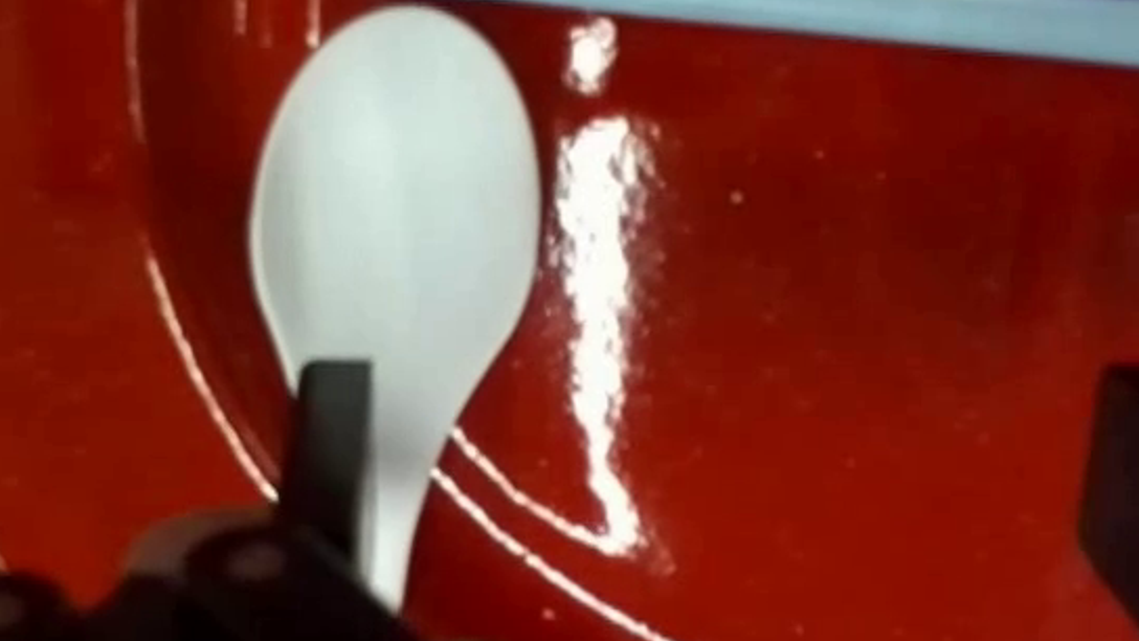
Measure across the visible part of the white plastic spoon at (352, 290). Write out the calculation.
Actual size ≈ 3.2 cm
Opposite edges: (252, 262), (510, 335)
Apparent size = √((510 - 252)² + (335 - 262)²) = 268 px
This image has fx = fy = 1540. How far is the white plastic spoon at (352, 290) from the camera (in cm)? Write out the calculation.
Distance from the camera = focal length · actual size / apparent size = 1540 · 3.2 / 268 = 18.4 cm
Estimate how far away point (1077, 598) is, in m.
0.191
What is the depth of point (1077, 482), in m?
0.184
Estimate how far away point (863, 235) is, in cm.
17.7
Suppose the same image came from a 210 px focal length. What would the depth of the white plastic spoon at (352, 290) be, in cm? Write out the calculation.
Distance from the camera = focal length · actual size / apparent size = 210 · 3.2 / 268 = 2.5 cm
